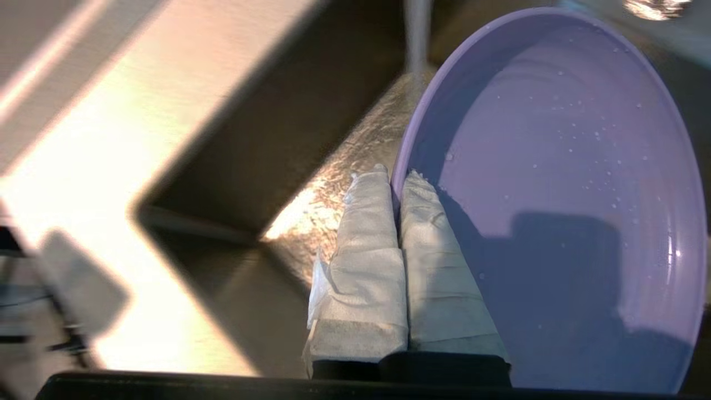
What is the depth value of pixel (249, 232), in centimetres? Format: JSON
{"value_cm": 50.1}
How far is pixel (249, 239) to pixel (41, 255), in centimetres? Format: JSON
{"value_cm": 22.2}
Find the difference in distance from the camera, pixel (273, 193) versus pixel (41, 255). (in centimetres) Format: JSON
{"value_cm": 15.1}
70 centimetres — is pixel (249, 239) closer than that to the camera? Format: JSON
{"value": true}
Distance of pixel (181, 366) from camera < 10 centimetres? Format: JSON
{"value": false}
